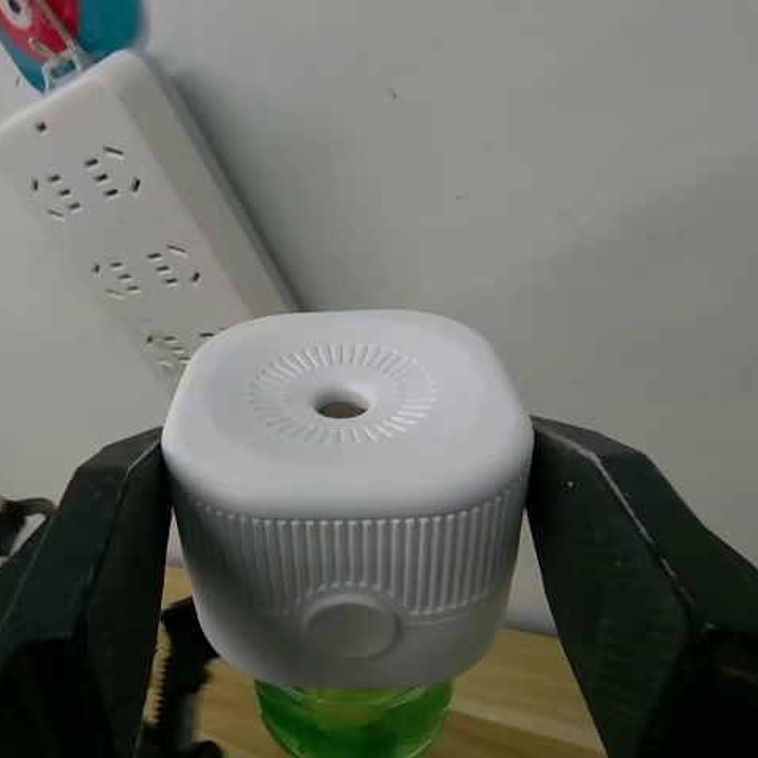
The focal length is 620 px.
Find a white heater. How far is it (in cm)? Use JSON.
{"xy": [348, 490], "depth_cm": 7.8}
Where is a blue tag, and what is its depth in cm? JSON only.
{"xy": [60, 30], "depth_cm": 22.8}
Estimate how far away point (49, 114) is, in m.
0.225
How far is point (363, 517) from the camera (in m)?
0.077
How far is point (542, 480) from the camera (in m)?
0.093
